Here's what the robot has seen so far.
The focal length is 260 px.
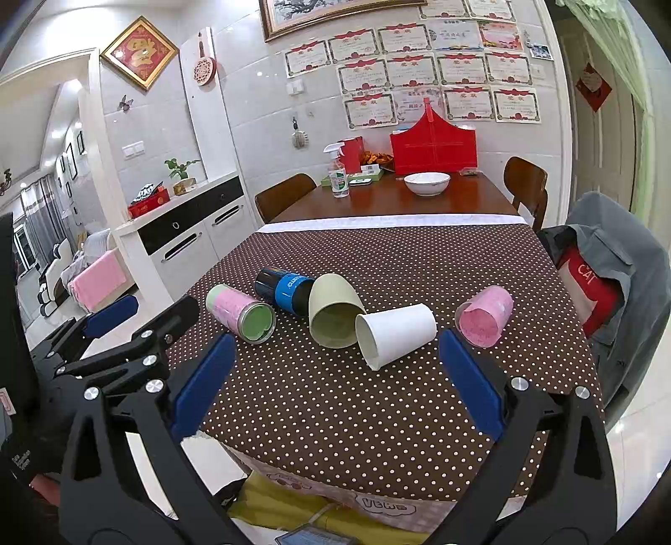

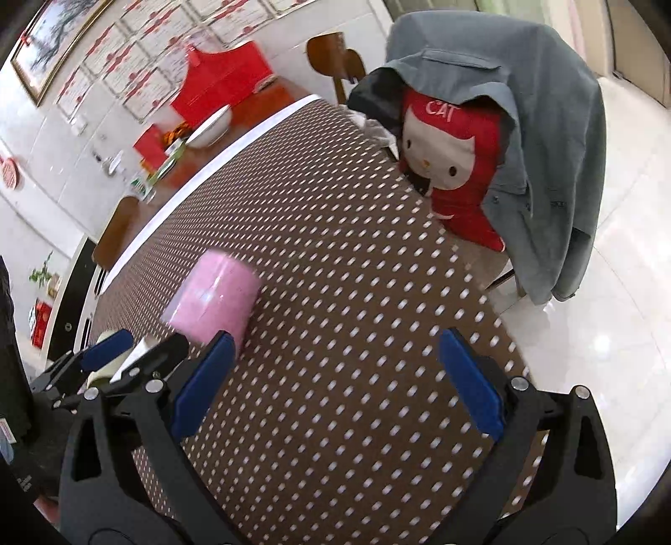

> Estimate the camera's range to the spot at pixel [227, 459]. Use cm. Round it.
14 cm
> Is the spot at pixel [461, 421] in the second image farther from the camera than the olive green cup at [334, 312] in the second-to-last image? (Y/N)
N
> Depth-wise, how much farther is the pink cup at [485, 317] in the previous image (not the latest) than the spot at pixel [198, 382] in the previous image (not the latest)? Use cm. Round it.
21 cm
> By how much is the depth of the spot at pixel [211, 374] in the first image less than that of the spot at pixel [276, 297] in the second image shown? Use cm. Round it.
12 cm
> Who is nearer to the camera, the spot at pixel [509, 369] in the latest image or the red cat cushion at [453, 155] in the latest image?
The spot at pixel [509, 369] in the latest image
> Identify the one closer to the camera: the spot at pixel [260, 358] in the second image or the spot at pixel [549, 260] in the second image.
The spot at pixel [260, 358] in the second image
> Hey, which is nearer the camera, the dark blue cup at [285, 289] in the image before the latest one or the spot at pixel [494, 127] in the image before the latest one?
The dark blue cup at [285, 289] in the image before the latest one
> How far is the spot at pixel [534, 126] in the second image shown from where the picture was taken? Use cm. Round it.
24 cm
